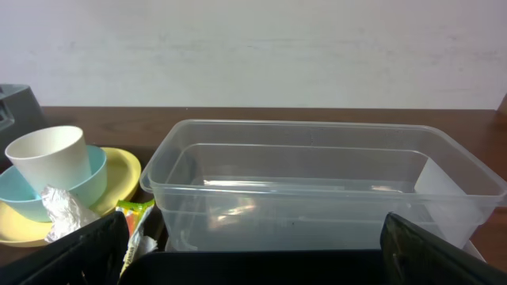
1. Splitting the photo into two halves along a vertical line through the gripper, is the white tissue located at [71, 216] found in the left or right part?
Left.
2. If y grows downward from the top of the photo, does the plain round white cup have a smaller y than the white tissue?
Yes.
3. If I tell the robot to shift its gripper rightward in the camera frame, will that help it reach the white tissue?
No.
